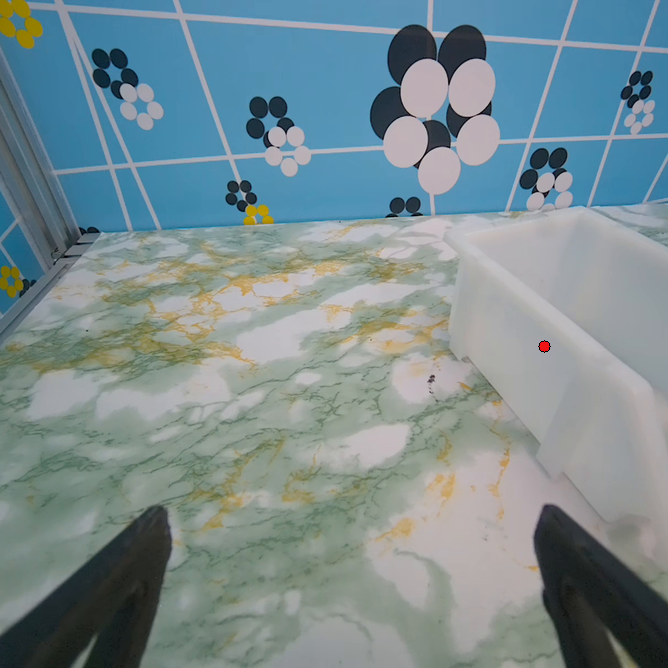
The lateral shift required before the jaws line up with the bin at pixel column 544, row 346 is 4.0 inches to the right.
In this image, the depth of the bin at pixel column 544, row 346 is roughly 7.4 inches.
